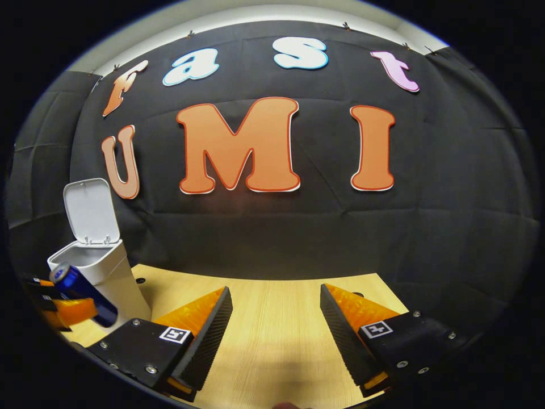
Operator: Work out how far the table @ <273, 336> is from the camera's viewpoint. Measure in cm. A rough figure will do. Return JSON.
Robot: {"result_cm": 35}
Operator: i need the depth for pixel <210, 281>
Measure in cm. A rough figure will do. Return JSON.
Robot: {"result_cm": 60}
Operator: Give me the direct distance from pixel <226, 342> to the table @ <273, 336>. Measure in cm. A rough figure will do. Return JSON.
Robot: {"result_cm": 12}
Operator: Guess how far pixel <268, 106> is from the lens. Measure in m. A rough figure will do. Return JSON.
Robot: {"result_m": 0.44}
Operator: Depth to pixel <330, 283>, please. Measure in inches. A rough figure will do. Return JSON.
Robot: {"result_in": 23}
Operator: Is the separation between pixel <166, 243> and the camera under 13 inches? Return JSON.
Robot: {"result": false}
